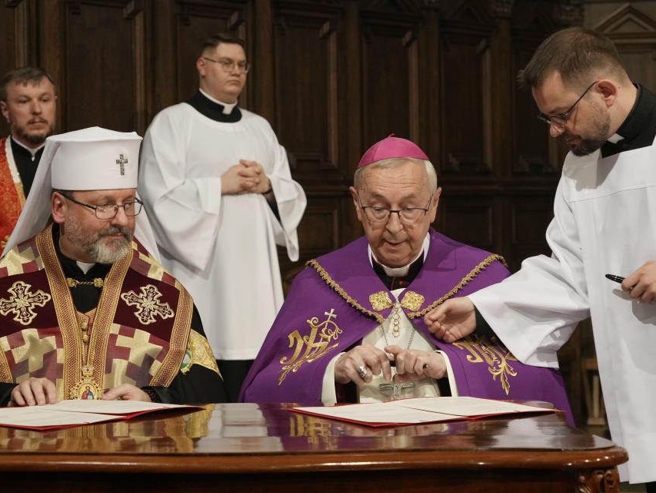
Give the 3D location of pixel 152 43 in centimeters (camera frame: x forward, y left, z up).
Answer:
(696, 126, 146)

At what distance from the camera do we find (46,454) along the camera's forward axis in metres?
2.05

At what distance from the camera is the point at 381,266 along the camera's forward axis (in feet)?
12.3

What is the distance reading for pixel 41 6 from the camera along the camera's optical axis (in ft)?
21.1

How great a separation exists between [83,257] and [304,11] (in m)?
4.68

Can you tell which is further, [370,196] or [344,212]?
[344,212]

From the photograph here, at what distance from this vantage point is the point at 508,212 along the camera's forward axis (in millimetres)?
9139

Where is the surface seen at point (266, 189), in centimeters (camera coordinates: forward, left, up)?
(599, 38, 35)

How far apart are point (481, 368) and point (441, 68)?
5.85 meters

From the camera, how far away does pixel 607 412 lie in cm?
350

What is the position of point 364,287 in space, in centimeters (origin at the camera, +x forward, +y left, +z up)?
(367, -14, -16)

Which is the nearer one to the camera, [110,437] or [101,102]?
[110,437]

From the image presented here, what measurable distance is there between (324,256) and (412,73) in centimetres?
495

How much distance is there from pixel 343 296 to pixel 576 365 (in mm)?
4054

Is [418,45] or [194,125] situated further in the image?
[418,45]

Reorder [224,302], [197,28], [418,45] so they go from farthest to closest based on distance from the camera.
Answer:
[418,45] > [197,28] > [224,302]

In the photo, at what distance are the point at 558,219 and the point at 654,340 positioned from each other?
0.58 meters

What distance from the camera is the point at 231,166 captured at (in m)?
5.95

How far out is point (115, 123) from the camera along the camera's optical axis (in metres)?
6.83

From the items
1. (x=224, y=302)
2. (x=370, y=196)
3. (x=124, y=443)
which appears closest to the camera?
(x=124, y=443)

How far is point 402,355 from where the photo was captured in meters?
3.17

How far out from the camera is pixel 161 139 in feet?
19.5

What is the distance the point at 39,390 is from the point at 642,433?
2009 millimetres
